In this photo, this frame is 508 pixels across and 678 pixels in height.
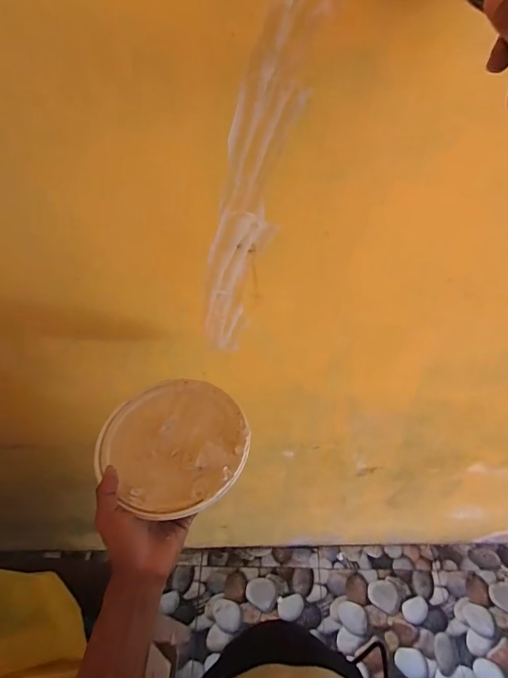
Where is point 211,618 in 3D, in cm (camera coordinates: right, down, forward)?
(-13.7, 89.6, 128.9)

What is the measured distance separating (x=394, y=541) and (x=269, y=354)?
117.9 centimetres

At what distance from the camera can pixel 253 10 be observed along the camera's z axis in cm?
30.3

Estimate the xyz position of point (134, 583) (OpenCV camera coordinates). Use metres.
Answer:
(-0.118, 0.240, 0.395)

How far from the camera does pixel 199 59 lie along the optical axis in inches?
13.26

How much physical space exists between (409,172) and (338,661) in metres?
0.582

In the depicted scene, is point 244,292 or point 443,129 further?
point 244,292

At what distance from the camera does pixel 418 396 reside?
702 mm

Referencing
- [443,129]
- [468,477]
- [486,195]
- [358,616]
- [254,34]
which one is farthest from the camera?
[358,616]

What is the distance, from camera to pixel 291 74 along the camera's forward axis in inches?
13.18

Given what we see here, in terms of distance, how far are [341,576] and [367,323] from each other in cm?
119.1

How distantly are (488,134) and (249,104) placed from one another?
0.221 meters

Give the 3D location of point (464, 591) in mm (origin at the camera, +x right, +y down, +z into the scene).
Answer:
(721, 864, 1376)

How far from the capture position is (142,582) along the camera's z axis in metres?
0.397

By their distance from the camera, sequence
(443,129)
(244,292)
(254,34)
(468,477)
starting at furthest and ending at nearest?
1. (468,477)
2. (244,292)
3. (443,129)
4. (254,34)

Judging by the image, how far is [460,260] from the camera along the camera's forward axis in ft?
1.566

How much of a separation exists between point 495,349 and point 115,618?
60.0 cm

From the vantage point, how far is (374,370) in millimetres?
642

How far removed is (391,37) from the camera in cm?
31.4

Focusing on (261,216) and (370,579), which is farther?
(370,579)

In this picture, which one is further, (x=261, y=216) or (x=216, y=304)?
(x=216, y=304)

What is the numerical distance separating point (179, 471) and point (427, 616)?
1329 mm

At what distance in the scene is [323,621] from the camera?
1.306 metres
